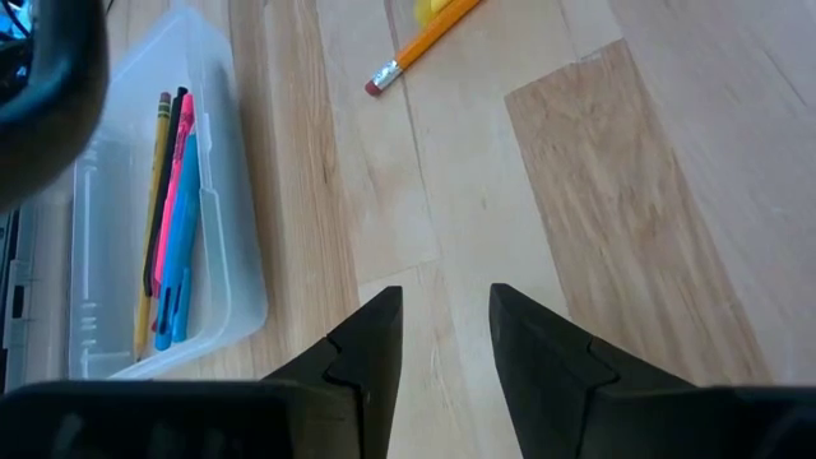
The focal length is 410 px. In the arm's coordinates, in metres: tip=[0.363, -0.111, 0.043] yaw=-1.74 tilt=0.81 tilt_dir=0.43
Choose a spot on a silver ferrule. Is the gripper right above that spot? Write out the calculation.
Silver ferrule: pixel (389, 72)
Spot straight below the gripper: (509, 319)
Offset right in the image ≈ -0.047 m
Offset up in the image ≈ 0.118 m
Image right, in the arm's axes = (cos(yaw), sin(yaw)) = (cos(-1.74), sin(-1.74)) = (-0.168, -0.986)
Image up, in the arm's axes = (-sin(yaw), cos(yaw)) = (0.986, -0.168)
Move = offset right × image right + offset up × image up = -0.047 × (-0.168, -0.986) + 0.118 × (0.986, -0.168) = (0.124, 0.027) m
Goal = tip + move = (0.363, -0.111) + (0.124, 0.027) = (0.487, -0.084) m
Distance to move = √(0.124² + 0.027²) = 0.127 m
Lined up (within 0.02 m)? 0.127 ≥ 0.02, so no
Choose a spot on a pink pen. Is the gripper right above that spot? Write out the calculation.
Pink pen: pixel (168, 216)
Spot straight below the gripper: (509, 319)
Offset right in the image ≈ -0.209 m
Offset up in the image ≈ 0.073 m
Image right, in the arm's axes = (cos(yaw), sin(yaw)) = (cos(-1.74), sin(-1.74)) = (-0.168, -0.986)
Image up, in the arm's axes = (-sin(yaw), cos(yaw)) = (0.986, -0.168)
Move = offset right × image right + offset up × image up = -0.209 × (-0.168, -0.986) + 0.073 × (0.986, -0.168) = (0.107, 0.194) m
Goal = tip + move = (0.363, -0.111) + (0.107, 0.194) = (0.470, 0.083) m
Distance to move = √(0.107² + 0.194²) = 0.222 m
Lined up (within 0.02 m)? 0.222 ≥ 0.02, so no
